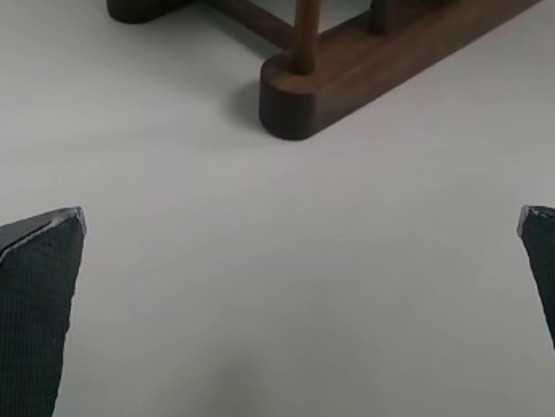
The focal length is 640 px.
Which is closest to the camera between pixel (171, 29) and pixel (34, 148)?
Answer:
Pixel (34, 148)
Estimate, in the real 3D scene, the distance from pixel (127, 15) to pixel (525, 45). I need it in inches. Roughly is fine. Write numbers in words.
Answer:
Six inches
Quick one: depth of pixel (525, 45) in inches? Roughly is fine. Write numbers in words.
Answer:
Ten inches
which one is more distant pixel (279, 184) or pixel (127, 15)
Answer:
Pixel (127, 15)
